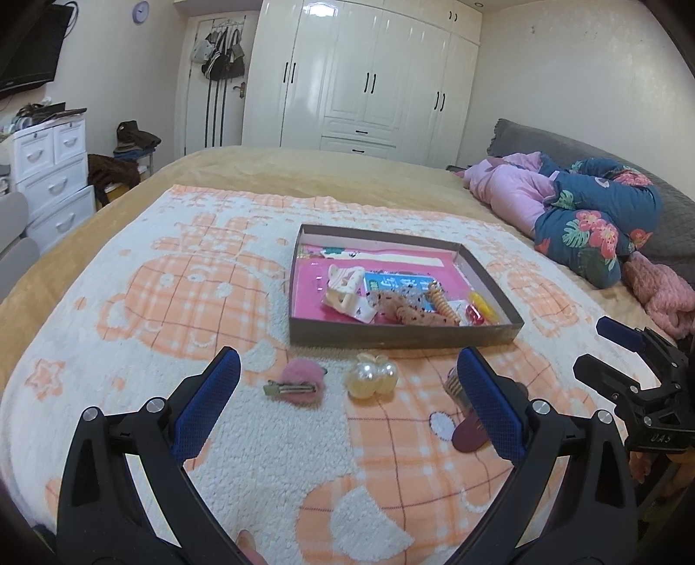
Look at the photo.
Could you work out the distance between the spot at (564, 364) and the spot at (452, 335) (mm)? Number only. 204
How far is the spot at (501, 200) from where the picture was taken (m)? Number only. 0.901
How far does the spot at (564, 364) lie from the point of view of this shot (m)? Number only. 0.278
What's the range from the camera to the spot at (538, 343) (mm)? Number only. 317
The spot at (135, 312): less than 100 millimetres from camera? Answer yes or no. no
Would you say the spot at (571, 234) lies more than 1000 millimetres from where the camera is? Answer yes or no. no
